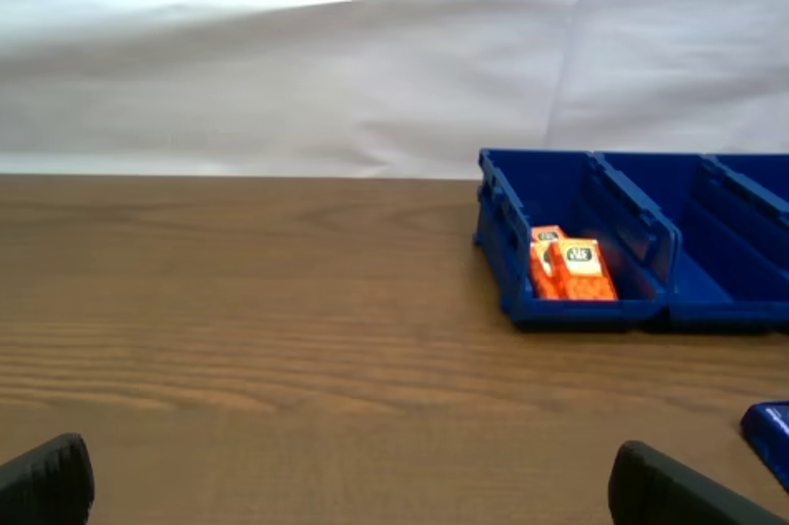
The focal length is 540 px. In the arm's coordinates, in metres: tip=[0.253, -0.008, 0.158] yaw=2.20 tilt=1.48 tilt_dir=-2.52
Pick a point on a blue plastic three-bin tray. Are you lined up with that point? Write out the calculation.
Blue plastic three-bin tray: pixel (736, 234)
Going straight down, the gripper lands: below the image
Offset right in the image: about 0.292 m
Offset up in the image: about 0.325 m
Image right, in the arm's axes = (cos(yaw), sin(yaw)) = (cos(2.20), sin(2.20)) = (-0.589, 0.808)
Image up, in the arm's axes = (-sin(yaw), cos(yaw)) = (-0.808, -0.589)
Move = offset right * image right + offset up * image up = 0.292 * (-0.589, 0.808) + 0.325 * (-0.808, -0.589) = (-0.435, 0.045) m
New position = tip + move = (0.253, -0.008) + (-0.435, 0.045) = (-0.182, 0.037) m
Length of the move = sqrt((-0.435)^2 + 0.045^2) = 0.437 m
Lined up (within 0.02 m)? 0.437 >= 0.02, so no
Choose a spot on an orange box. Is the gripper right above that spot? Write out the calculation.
Orange box: pixel (580, 279)
Going straight down, the gripper lands: below the image
Offset right in the image: about 0.157 m
Offset up in the image: about 0.269 m
Image right, in the arm's axes = (cos(yaw), sin(yaw)) = (cos(2.20), sin(2.20)) = (-0.589, 0.808)
Image up, in the arm's axes = (-sin(yaw), cos(yaw)) = (-0.808, -0.589)
Move = offset right * image right + offset up * image up = 0.157 * (-0.589, 0.808) + 0.269 * (-0.808, -0.589) = (-0.310, -0.032) m
New position = tip + move = (0.253, -0.008) + (-0.310, -0.032) = (-0.057, -0.040) m
Length of the move = sqrt((-0.310)^2 + (-0.032)^2) = 0.312 m
Lined up (within 0.02 m)? 0.312 >= 0.02, so no
